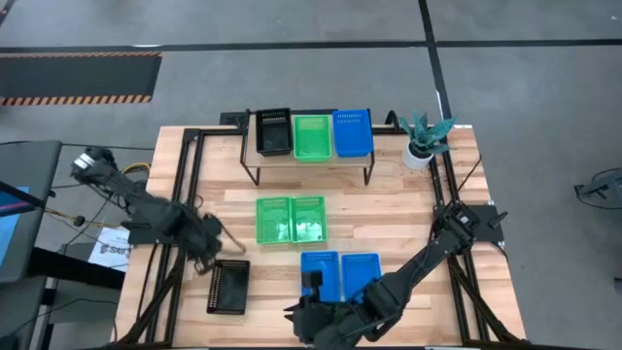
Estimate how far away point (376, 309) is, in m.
0.544
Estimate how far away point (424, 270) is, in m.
0.577
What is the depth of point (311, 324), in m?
0.576
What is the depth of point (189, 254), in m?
0.826
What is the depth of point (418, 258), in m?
0.587
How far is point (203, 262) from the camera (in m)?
0.783
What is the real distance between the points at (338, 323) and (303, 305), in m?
0.135
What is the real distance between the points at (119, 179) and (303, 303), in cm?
48.0
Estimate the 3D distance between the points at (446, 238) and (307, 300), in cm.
30.7
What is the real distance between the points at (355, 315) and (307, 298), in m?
0.128
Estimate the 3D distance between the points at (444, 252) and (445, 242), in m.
0.020
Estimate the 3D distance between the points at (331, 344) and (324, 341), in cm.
1.5
